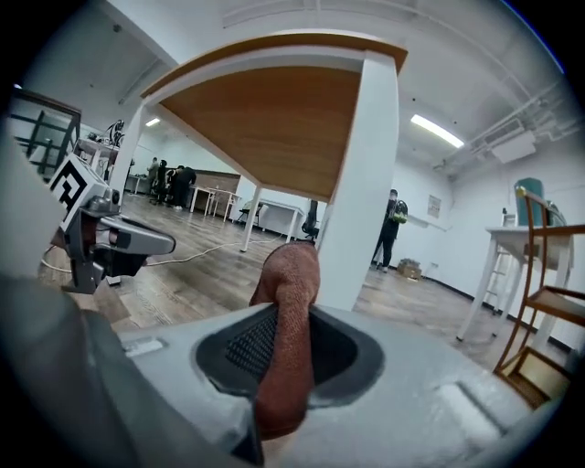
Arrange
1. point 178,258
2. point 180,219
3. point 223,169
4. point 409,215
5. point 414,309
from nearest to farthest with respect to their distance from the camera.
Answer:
point 178,258 → point 414,309 → point 180,219 → point 409,215 → point 223,169

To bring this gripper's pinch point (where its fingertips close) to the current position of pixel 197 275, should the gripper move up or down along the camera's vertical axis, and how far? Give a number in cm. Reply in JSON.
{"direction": "down", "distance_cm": 15.9}

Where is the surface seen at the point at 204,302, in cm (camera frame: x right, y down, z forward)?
(-37.4, 27.3, 48.3)

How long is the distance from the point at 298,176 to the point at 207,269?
2.723 ft

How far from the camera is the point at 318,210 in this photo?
128.51 inches

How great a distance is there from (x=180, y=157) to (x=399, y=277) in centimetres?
754.8

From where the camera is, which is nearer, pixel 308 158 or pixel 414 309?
pixel 308 158

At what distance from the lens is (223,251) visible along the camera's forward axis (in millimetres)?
1157

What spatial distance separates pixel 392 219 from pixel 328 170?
2.17 meters

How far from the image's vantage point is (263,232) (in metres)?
3.30

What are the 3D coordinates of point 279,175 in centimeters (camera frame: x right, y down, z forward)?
(-10.5, -44.0, 93.2)

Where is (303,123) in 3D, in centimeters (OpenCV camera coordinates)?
(2.9, -35.7, 36.4)

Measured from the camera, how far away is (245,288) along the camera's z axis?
70.6cm

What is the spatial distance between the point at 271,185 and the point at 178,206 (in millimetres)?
3273

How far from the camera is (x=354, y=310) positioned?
0.75 metres

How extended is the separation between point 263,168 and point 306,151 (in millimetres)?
440

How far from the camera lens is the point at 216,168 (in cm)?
367.5

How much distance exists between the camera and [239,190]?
11.391ft

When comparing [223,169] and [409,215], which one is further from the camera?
[223,169]

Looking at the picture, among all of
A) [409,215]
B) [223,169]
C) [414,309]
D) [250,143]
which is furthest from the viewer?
[223,169]

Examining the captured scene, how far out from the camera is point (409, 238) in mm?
2846

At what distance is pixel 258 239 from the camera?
2.22 meters

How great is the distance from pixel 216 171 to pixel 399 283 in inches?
204.96

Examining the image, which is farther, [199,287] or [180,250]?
[180,250]

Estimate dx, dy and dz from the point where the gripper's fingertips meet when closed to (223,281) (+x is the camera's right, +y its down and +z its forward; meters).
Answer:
(-0.380, 0.196, 0.582)

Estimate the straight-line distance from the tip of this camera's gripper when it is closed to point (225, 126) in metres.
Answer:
0.66

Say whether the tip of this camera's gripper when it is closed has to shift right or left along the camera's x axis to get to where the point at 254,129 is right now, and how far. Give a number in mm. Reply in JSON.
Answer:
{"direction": "left", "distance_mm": 144}
